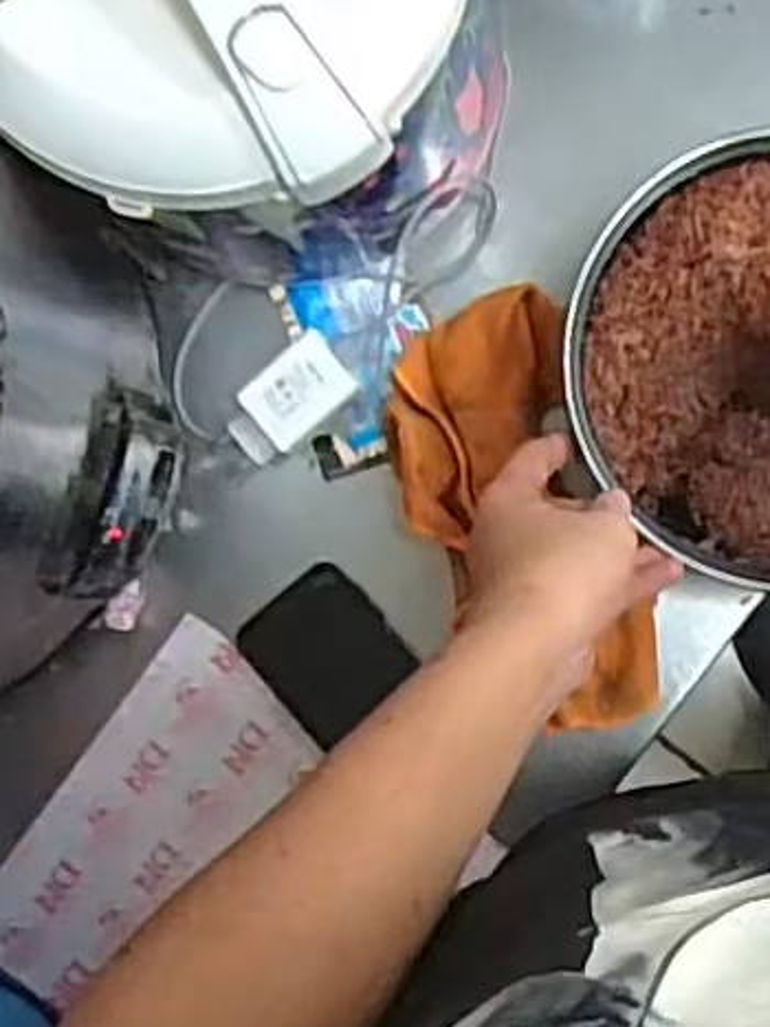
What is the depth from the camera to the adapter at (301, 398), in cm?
74.2
